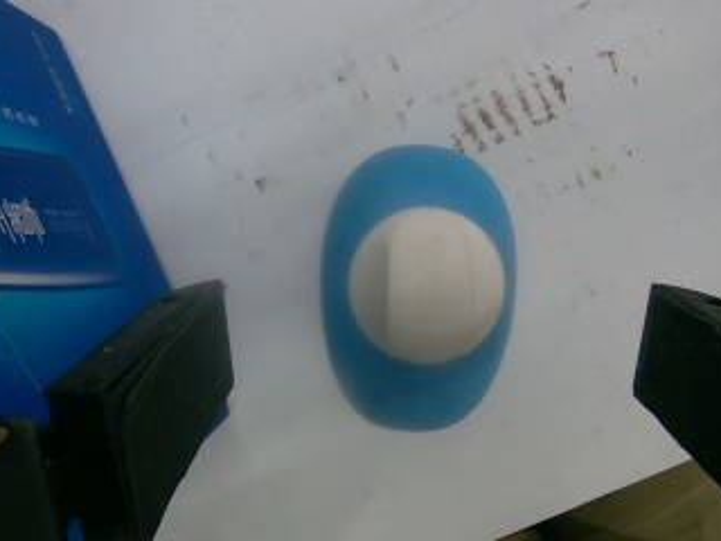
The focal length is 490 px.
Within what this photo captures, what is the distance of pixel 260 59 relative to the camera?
0.935ft

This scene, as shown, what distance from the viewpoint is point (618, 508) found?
17.82 inches

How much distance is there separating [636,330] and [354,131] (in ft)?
0.673

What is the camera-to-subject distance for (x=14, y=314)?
6.89 inches

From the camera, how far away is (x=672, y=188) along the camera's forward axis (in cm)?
27.7

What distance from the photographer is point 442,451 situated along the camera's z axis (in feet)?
0.973

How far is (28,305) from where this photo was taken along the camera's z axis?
0.182 meters

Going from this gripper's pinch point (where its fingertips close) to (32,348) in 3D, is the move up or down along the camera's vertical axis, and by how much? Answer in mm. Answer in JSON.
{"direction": "down", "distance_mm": 20}

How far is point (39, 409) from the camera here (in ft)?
0.558

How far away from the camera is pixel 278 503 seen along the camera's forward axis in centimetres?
30.4

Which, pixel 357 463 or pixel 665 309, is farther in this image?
pixel 357 463

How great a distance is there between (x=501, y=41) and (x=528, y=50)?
16 mm

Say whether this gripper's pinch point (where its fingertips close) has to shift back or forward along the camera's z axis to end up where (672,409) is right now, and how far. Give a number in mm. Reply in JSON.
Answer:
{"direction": "back", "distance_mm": 28}

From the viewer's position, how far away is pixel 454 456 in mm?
297

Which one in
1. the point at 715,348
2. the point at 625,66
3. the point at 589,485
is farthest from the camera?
the point at 589,485

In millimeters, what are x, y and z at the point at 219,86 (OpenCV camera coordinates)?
(-81, -107, 287)

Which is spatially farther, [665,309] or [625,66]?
[625,66]

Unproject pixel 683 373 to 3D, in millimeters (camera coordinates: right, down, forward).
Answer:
(56, 18, 81)

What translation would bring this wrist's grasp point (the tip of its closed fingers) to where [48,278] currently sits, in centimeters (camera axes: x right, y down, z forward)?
(-13.9, -0.4, 8.6)

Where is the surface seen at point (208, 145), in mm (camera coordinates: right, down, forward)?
(-89, -73, 290)

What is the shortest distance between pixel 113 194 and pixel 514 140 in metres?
0.227

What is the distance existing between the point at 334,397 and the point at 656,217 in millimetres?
220

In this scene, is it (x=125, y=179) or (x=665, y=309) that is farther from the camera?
(x=125, y=179)

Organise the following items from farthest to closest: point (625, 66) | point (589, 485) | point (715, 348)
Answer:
point (589, 485) > point (625, 66) > point (715, 348)

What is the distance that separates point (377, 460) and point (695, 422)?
243 millimetres

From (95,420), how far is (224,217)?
9.50 inches

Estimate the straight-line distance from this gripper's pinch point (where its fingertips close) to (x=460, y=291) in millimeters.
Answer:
19
